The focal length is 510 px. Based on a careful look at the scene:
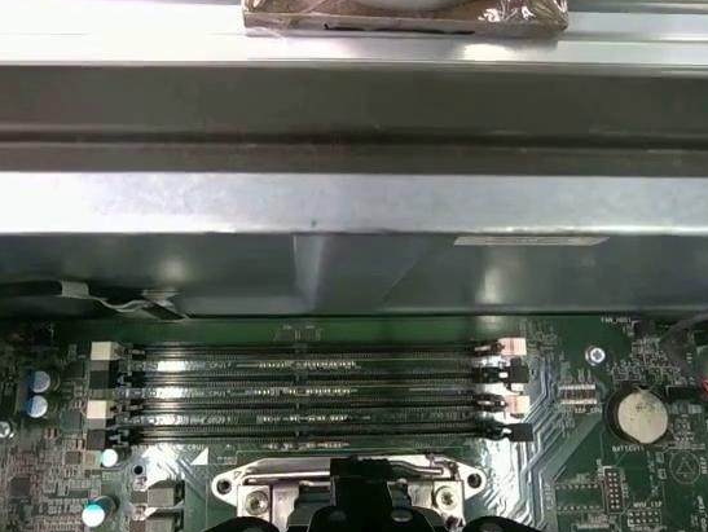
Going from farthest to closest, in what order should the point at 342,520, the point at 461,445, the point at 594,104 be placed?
the point at 461,445 → the point at 342,520 → the point at 594,104

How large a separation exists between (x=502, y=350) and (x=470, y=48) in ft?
0.514

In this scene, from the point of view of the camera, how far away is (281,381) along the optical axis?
0.642ft

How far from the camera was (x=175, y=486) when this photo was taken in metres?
0.182

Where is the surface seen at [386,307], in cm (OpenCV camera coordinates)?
(1.2, 1.5, 18.8)

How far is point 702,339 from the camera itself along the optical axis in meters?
0.232

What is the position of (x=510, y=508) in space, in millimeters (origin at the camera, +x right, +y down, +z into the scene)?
(60, 93, 195)

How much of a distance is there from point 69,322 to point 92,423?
4.5cm

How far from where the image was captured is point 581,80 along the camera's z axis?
6.0 centimetres

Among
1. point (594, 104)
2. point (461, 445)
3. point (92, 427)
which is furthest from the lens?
point (461, 445)

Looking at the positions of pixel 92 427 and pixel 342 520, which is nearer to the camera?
pixel 342 520

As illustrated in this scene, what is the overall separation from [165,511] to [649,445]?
0.190 meters

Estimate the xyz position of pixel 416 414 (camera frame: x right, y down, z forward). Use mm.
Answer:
(24, 58, 197)

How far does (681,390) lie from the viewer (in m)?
0.204

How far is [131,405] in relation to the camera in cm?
18.3

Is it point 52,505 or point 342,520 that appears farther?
point 52,505

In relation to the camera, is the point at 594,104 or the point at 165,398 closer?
the point at 594,104

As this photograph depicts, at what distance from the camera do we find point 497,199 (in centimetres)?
5.8

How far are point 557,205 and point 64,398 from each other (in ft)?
0.640

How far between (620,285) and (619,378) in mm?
77

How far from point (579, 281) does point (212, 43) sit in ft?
0.675

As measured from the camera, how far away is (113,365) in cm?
17.7

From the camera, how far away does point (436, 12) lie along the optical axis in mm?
255
